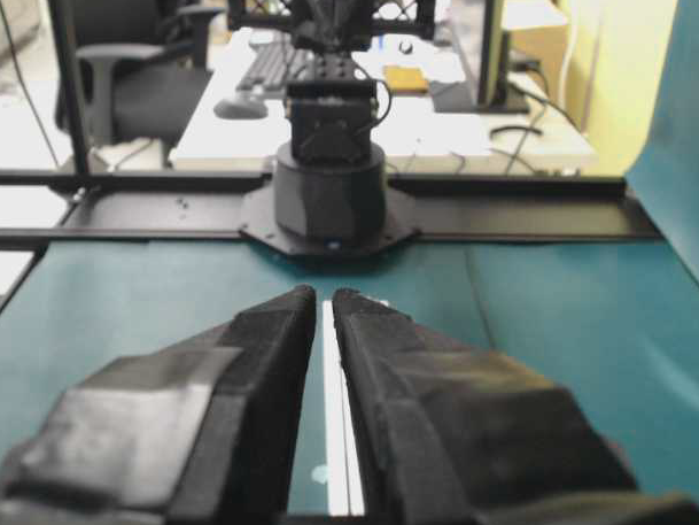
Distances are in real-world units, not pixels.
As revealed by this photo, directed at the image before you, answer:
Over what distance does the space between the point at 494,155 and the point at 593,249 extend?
12.06 inches

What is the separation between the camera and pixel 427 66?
1.51m

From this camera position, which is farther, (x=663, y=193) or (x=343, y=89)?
(x=663, y=193)

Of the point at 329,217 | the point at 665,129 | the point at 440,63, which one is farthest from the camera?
the point at 440,63

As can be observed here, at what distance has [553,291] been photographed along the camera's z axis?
0.74 meters

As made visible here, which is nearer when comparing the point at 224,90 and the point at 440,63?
the point at 224,90

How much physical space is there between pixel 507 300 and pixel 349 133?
222 millimetres

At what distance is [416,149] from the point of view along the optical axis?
3.605ft

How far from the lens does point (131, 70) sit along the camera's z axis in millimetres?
1939

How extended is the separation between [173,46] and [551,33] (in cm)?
112.0

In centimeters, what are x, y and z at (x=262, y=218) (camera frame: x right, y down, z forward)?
(-9.5, -4.7, 81.0)

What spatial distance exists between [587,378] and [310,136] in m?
0.32

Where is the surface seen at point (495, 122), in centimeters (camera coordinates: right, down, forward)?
(23.6, -22.7, 121.9)

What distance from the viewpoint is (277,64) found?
4.838ft

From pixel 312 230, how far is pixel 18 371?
0.30 meters

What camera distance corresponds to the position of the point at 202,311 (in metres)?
0.69

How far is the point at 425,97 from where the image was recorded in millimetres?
1333

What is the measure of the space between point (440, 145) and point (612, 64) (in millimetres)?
1397

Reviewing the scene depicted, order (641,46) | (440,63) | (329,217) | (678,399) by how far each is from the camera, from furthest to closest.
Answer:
(641,46) > (440,63) > (329,217) > (678,399)

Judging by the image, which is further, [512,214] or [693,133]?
[512,214]

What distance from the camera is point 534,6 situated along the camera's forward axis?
227.2 centimetres

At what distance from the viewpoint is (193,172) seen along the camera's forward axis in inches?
37.20

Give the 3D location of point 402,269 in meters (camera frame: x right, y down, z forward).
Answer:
(0.055, 0.007, 0.773)
